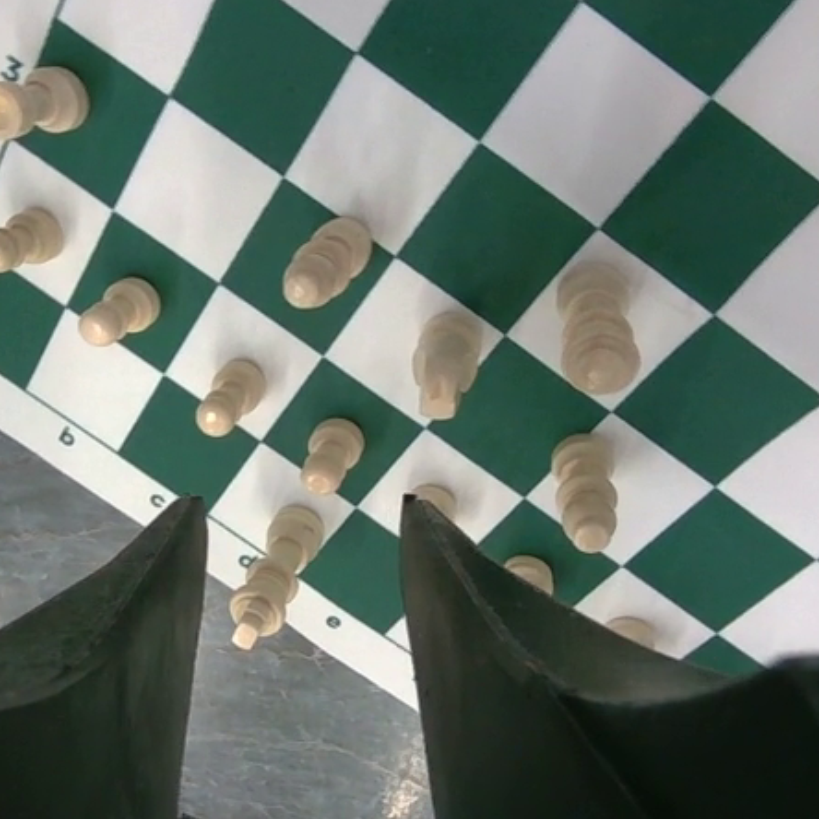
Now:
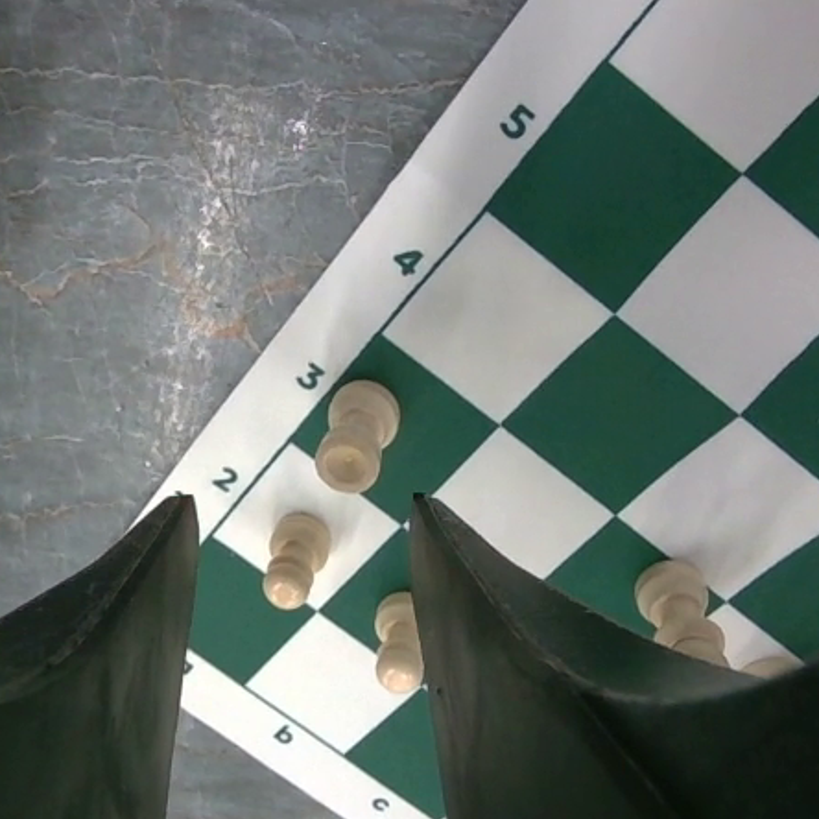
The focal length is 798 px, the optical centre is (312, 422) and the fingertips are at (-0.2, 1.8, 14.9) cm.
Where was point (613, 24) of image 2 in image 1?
out of view
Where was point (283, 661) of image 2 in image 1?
[50, 360]
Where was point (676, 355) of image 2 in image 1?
[290, 0]
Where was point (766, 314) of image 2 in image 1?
out of view
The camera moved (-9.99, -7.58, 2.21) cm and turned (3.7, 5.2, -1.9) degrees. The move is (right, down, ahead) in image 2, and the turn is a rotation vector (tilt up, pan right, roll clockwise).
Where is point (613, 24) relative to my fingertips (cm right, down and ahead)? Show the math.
Match in image 1: out of view, so can't triangulate
Depth by eye ~ 15.6 cm
Right of the camera ~ 6.0 cm
Down from the camera ~ -7.9 cm
From the fingertips = (right, down, depth) - fingertips = (6.0, -7.9, 15.6) - (-0.2, 1.8, 14.9) = (6.2, -9.7, 0.7) cm
Between the fingers? no
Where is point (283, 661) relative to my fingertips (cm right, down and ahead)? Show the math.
Match in image 1: (50, 360)
Lens distortion: small
Without the rotation = (50, 360) rotated by (-3.7, -5.2, 1.9) degrees = (-30, 400)
Shift in x = -30 - 283 = -313 px
Pixels from centre = -30 - 312 = -342 px
Depth = (focal length * move right - pixels from centre * move ahead) / shift = (798 * (-9.99) - (-342) * 2.21) / (-313) = (-7972.02 - (-755.82)) / (-313) = -7216.2 / (-313) = 23.1 cm
Right of the camera = (x - centre x) * depth / focal length = (283 - 312) * 23.1 / 798 = -0.8 cm
Down from the camera = (y - centre y) * depth / focal length = (661 - 422) * 23.1 / 798 = 6.9 cm
From the fingertips = (right, down, depth) - fingertips = (-0.8, 6.9, 23.1) - (-0.2, 1.8, 14.9) = (-0.6, 5.1, 8.2) cm
Between the fingers? no
